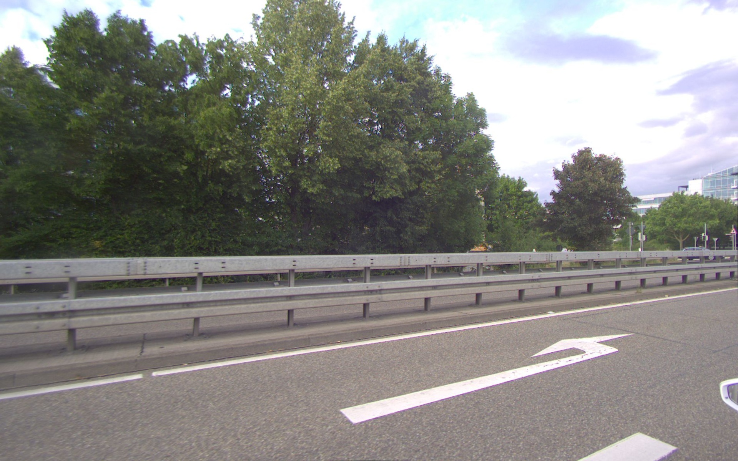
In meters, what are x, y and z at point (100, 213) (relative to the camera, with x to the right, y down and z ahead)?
(-10.86, -0.76, 15.14)

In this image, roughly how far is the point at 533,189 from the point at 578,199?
2975 cm

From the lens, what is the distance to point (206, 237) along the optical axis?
16470mm

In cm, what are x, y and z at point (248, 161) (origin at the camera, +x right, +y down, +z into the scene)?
(-517, -289, 1593)

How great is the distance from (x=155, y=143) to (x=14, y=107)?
429 centimetres

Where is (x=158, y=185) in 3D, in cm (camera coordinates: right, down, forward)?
(-948, -203, 1681)

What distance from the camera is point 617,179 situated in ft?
99.6

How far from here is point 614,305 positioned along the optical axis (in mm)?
8104

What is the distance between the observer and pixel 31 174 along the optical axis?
43.4 feet

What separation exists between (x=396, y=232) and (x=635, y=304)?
13.9 metres

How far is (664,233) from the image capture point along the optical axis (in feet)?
249

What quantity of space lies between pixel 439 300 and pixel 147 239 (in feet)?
41.8

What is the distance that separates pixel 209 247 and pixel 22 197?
722cm

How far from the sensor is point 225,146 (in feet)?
48.2

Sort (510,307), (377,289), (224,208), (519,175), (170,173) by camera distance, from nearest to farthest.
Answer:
1. (377,289)
2. (510,307)
3. (170,173)
4. (224,208)
5. (519,175)

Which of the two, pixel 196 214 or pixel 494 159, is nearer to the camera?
pixel 196 214

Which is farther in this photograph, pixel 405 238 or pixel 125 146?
pixel 405 238

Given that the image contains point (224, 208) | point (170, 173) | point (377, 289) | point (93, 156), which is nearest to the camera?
point (377, 289)

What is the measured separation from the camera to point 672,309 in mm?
7726

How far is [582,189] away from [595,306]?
2487cm

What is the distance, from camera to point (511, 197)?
56300 mm

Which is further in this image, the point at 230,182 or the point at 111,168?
the point at 230,182

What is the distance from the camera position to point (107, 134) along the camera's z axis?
1293 centimetres
